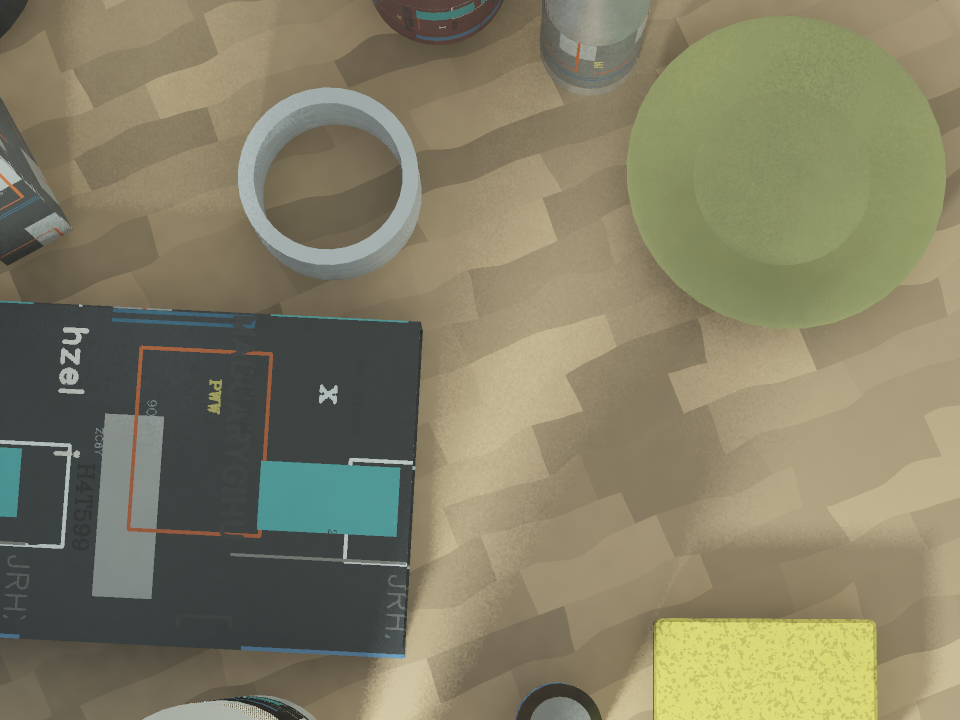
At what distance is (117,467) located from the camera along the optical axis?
1165 millimetres

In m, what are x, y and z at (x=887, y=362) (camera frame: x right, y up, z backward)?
(0.213, -0.001, -1.202)

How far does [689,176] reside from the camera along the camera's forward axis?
121.1 cm

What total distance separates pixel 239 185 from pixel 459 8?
0.14 meters

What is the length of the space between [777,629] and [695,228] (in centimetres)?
21.3

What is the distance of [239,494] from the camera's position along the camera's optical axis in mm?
1163

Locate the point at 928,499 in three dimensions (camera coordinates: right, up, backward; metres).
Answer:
(0.233, -0.072, -1.193)

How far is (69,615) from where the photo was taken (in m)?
1.16

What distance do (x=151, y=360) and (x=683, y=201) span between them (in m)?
0.29

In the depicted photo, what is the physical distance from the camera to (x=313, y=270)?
1185 millimetres

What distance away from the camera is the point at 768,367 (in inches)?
47.33

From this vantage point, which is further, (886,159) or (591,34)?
(886,159)

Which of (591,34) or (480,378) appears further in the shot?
(480,378)

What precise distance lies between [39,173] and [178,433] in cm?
15.9

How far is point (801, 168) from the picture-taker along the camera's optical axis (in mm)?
1212

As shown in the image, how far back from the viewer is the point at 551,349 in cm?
120.5
